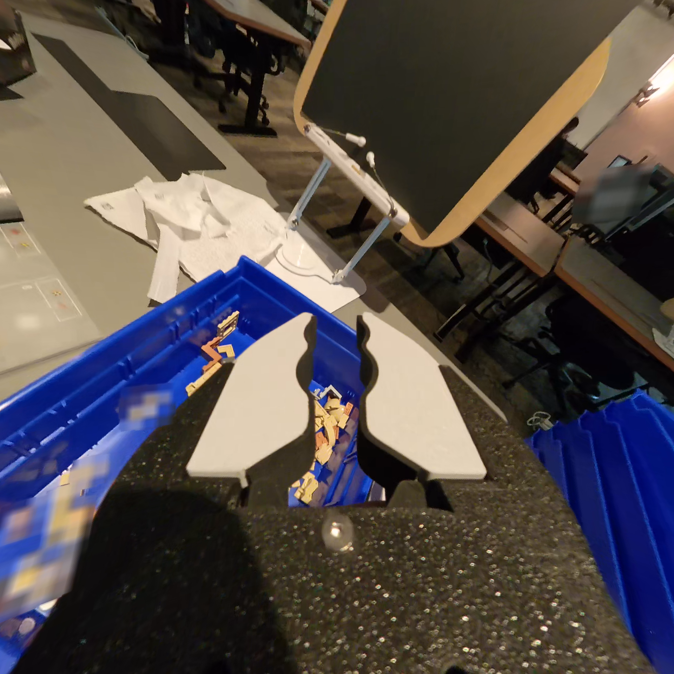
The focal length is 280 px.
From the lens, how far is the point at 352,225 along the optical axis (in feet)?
6.999

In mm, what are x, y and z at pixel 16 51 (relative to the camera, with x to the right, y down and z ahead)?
(-496, -442, 438)

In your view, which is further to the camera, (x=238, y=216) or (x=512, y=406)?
(x=512, y=406)

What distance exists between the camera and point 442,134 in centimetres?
32.5

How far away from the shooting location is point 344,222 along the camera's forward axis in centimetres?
218.7

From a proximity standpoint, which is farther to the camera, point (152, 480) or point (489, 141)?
point (489, 141)

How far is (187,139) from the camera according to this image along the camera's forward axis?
0.560m

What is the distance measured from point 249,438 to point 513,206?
6.868ft

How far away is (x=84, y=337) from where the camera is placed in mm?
280

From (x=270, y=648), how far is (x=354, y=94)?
49.7cm

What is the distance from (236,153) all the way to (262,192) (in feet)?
0.435

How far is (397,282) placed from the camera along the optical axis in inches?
78.85

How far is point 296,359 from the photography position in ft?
0.315

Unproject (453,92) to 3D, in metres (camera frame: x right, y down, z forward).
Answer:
(0.129, -0.270, 0.312)

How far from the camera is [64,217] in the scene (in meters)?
0.351

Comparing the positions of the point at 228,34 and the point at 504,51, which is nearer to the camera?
the point at 504,51

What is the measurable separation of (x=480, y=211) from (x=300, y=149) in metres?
2.900

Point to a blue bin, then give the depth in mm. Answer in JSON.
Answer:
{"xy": [109, 368], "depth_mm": 204}
